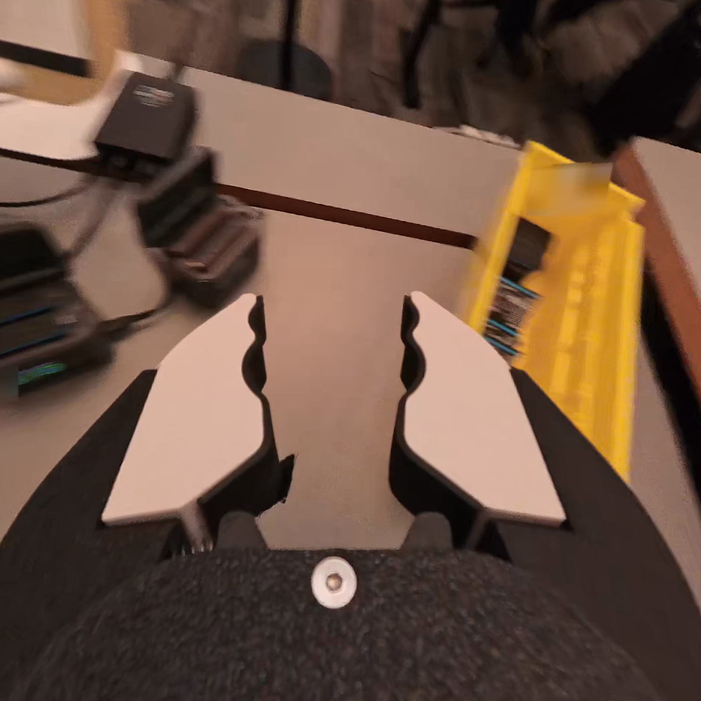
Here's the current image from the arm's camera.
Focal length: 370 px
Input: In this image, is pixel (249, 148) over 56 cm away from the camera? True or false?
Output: false
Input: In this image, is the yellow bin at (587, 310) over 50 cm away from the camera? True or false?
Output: false
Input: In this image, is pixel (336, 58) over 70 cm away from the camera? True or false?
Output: true
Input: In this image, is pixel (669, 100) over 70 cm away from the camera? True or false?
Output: true
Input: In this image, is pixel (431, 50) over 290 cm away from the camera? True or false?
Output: false
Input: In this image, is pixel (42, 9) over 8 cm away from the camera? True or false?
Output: true
